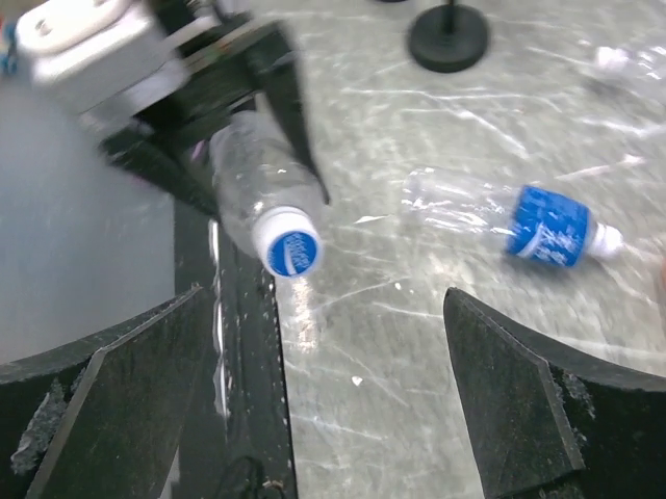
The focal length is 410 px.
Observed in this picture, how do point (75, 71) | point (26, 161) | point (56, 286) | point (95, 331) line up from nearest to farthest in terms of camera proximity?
point (75, 71), point (95, 331), point (56, 286), point (26, 161)

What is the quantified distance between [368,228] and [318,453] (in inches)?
9.42

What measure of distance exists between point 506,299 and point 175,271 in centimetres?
37.1

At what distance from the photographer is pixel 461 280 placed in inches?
16.89

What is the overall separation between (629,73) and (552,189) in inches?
7.46

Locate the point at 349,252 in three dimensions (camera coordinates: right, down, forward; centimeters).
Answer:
(0.9, 0.5, 46.1)

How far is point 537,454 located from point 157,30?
0.513ft

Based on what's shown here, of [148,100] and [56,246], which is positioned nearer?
[148,100]

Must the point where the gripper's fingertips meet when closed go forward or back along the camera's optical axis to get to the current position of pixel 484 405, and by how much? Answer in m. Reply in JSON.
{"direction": "back", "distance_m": 0.044}

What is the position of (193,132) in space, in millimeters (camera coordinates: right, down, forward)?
(-89, -69, 245)

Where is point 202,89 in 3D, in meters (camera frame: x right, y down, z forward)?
(-0.068, -0.078, 0.201)

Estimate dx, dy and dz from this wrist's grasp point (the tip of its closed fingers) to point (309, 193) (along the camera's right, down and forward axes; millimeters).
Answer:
(-12, -49, 81)

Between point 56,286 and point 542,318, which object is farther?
point 56,286

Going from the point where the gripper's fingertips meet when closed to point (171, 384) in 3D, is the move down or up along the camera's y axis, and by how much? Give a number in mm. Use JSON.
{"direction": "down", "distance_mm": 20}

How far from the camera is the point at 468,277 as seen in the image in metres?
0.429

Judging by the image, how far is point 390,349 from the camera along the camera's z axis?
41.5 centimetres

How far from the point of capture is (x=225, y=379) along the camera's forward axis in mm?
427

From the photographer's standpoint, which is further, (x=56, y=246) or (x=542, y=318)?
(x=56, y=246)

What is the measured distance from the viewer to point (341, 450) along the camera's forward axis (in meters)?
0.389

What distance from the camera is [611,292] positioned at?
40.1 centimetres

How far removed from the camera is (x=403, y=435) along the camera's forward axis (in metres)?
0.385

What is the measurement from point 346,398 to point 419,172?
26.7cm

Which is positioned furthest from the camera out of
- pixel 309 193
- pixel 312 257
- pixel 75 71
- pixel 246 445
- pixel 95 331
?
pixel 95 331

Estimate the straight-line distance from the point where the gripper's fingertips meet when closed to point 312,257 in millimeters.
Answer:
49

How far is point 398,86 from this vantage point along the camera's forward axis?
53.5 centimetres

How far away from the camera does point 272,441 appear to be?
400mm

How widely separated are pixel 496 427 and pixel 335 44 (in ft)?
1.933
